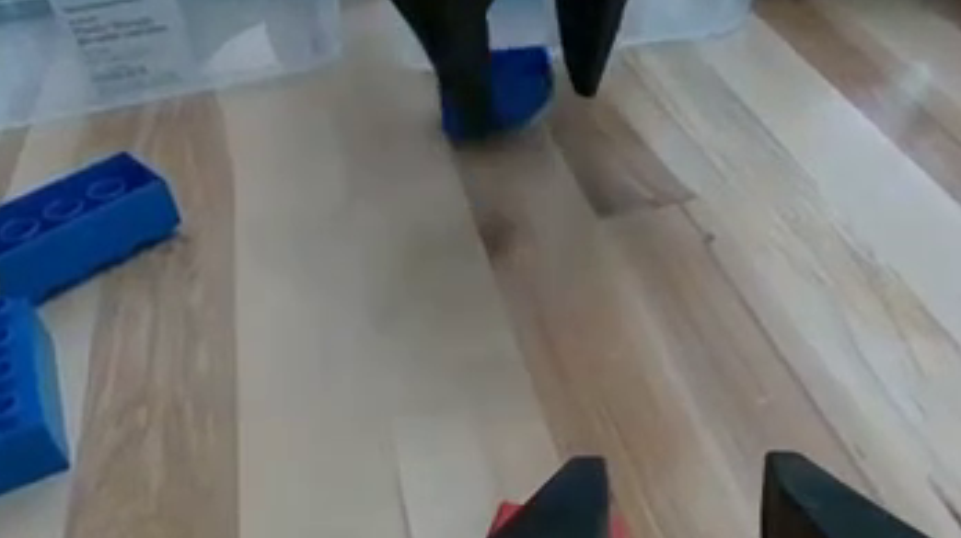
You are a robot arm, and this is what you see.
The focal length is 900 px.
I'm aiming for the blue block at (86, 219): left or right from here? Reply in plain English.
In the photo, the blue block at (86, 219) is found to the left of the gripper.
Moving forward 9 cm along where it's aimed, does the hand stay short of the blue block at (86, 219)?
Yep
